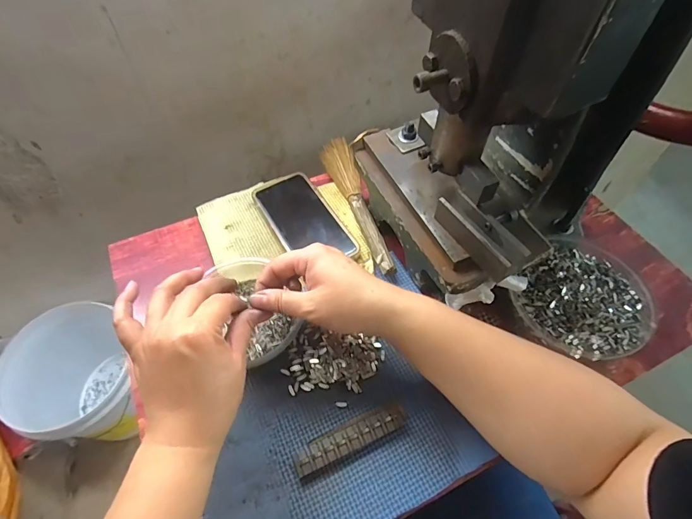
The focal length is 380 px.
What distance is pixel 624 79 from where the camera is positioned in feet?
1.216

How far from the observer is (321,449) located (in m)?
0.330

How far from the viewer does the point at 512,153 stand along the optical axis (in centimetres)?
41.5

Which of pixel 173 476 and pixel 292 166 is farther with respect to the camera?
pixel 292 166

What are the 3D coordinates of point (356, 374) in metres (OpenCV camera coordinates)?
(0.010, 0.111, 0.373)

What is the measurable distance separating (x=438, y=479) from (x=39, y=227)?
75.0cm

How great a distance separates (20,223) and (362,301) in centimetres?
68.1

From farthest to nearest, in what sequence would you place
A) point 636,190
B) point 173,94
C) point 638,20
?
point 636,190
point 173,94
point 638,20

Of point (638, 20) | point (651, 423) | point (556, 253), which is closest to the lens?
point (638, 20)

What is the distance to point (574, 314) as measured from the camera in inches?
14.91

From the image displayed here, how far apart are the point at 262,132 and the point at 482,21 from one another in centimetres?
44.4

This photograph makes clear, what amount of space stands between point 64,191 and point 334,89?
1.530 ft

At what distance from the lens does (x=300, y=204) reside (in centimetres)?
48.2

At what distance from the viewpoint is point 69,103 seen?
0.510 metres

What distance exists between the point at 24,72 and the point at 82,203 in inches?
8.95

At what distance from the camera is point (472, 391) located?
0.308m

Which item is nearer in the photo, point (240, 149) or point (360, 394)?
point (360, 394)

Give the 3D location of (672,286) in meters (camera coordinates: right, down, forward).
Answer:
(0.373, 0.031, 0.439)

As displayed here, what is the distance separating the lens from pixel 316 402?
0.360 metres

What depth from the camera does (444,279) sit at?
1.199 feet

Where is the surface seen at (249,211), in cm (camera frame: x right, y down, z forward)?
(-12.4, -6.2, 49.5)

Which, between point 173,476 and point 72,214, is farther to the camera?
point 72,214

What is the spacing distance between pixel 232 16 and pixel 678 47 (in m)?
0.468
